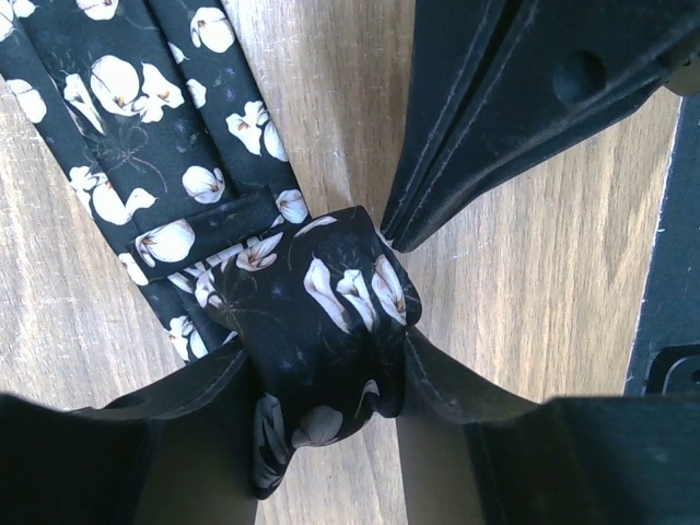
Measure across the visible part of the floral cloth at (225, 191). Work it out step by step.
True size ≈ 6.4 cm
Opposite edges: (118, 257), (286, 154)
Size in pixels = √((286 − 118)² + (257 − 154)²) = 197 px
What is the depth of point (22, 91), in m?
0.123
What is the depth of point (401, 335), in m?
0.111
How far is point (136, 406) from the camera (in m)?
0.071
